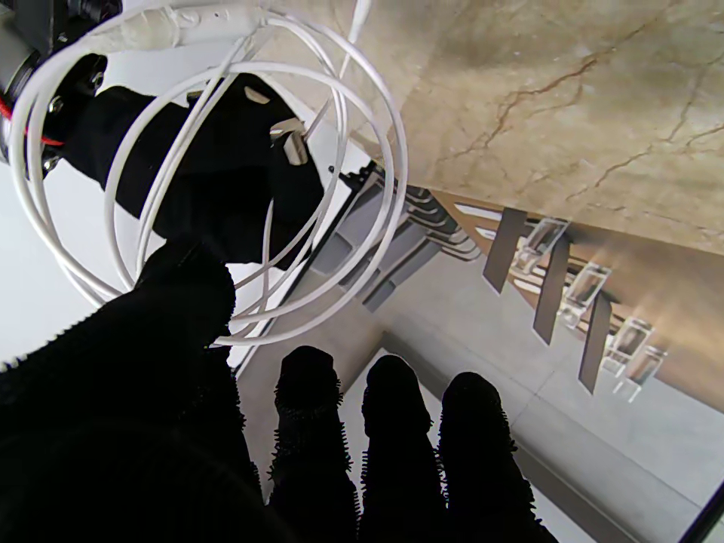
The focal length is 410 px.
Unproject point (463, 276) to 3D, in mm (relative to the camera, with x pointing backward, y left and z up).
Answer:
(-722, -169, -9)

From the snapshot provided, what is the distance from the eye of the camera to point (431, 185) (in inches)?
31.54

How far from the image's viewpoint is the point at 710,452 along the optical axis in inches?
16.06

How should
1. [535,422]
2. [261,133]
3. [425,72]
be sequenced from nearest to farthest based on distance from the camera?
1. [261,133]
2. [425,72]
3. [535,422]

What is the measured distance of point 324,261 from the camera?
3.183 feet

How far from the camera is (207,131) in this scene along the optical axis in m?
0.18

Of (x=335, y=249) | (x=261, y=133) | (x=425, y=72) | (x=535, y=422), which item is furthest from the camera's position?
(x=335, y=249)

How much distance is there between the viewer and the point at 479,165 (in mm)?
569

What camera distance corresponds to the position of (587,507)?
45.0cm

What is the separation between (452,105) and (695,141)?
0.22 metres

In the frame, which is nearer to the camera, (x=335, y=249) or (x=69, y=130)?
(x=69, y=130)

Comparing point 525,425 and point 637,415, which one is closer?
point 637,415

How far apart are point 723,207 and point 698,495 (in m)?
0.26

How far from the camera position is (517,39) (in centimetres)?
30.9

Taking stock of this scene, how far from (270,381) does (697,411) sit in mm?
763

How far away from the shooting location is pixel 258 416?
0.93 metres

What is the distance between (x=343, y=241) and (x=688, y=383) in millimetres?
667

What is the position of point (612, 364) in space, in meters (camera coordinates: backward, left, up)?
(-0.496, -0.285, -0.107)

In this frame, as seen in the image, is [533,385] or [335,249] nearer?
[533,385]

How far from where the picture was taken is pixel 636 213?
0.45 meters

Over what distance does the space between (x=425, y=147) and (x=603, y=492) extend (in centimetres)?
47.9

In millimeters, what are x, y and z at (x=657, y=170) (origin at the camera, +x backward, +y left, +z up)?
(-360, -238, 82)

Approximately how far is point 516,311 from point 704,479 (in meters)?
0.27
